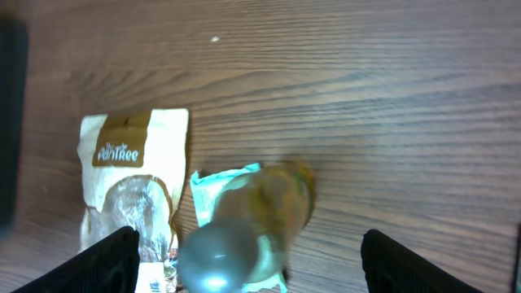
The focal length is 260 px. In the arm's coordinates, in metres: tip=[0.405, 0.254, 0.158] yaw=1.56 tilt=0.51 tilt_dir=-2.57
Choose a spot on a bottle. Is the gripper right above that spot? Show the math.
Bottle: pixel (234, 251)
Where the gripper would land: (309, 181)
Error right in the picture: about -0.011 m
Error up in the picture: about -0.007 m
Picture right, in the arm's axes = (cos(yaw), sin(yaw)) = (cos(1.56), sin(1.56)) = (0.011, 1.000)
Picture up, in the arm's axes = (-sin(yaw), cos(yaw)) = (-1.000, 0.011)
Move = error right * picture right + error up * picture up = -0.011 * (0.011, 1.000) + (-0.007) * (-1.000, 0.011) = (0.007, -0.011) m
Target = tip + move = (0.405, 0.254) + (0.007, -0.011) = (0.412, 0.243) m
Length of the move = sqrt(0.007^2 + (-0.011)^2) = 0.013 m
Lined up (within 0.02 m)? 0.013 < 0.02, so yes
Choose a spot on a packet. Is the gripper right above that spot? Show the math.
Packet: pixel (131, 147)
Where the gripper would land: (309, 181)
Error right in the picture: about -0.187 m
Error up in the picture: about 0.030 m
Picture right, in the arm's axes = (cos(yaw), sin(yaw)) = (cos(1.56), sin(1.56)) = (0.011, 1.000)
Picture up, in the arm's axes = (-sin(yaw), cos(yaw)) = (-1.000, 0.011)
Move = error right * picture right + error up * picture up = -0.187 * (0.011, 1.000) + 0.030 * (-1.000, 0.011) = (-0.032, -0.187) m
Target = tip + move = (0.405, 0.254) + (-0.032, -0.187) = (0.373, 0.067) m
Length of the move = sqrt((-0.032)^2 + (-0.187)^2) = 0.190 m
Lined up (within 0.02 m)? 0.190 >= 0.02, so no
